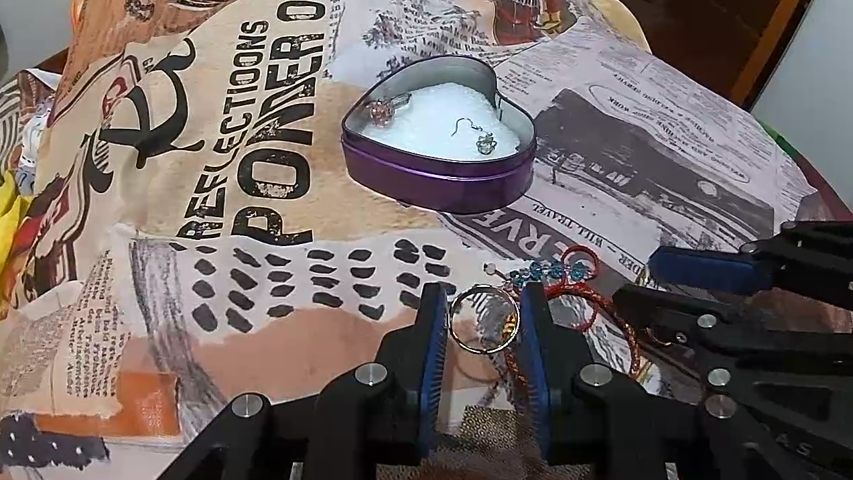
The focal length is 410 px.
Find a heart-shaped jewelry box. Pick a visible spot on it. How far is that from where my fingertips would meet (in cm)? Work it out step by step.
Where the fingertips would meet: at (485, 300), depth ≈ 13.1 cm
Heart-shaped jewelry box: at (430, 182), depth ≈ 19.7 cm
Ahead = object depth - fingertip depth = 19.7 - 13.1 = 6.6 cm
Right of the fingertips ≈ -2.7 cm
Down from the fingertips ≈ -4.0 cm
Total distance = √(ahead² + right² + down²) = √(6.6² + (-2.7)² + (-4.0)²) = 8.2 cm
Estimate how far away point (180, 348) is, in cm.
10.7
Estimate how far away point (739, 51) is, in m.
1.571
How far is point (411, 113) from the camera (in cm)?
23.1
